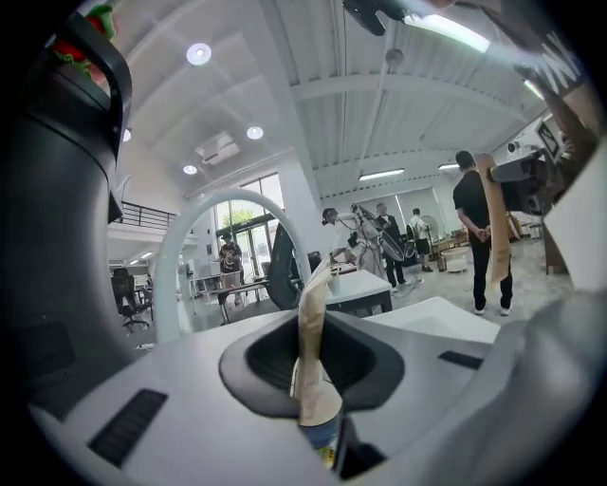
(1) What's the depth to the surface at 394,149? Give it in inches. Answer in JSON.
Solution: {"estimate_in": 101.0}
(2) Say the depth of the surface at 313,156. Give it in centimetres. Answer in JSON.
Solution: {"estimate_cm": 253.1}
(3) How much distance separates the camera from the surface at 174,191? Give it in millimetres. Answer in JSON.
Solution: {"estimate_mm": 4755}
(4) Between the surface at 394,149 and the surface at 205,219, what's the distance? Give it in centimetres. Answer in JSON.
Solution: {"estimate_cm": 719.5}
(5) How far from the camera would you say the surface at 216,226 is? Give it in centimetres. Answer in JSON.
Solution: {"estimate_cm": 574.2}
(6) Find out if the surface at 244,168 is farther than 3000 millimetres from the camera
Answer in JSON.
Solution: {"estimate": true}
